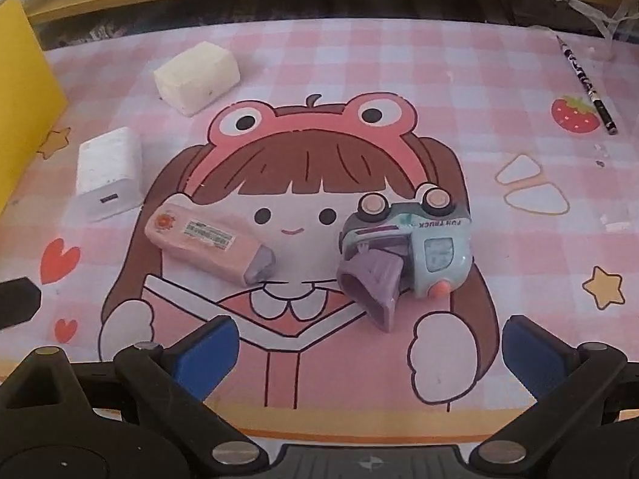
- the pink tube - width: 2.7 centimeters
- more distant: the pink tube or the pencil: the pencil
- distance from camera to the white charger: 24.1 centimeters
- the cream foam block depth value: 29.5 centimeters
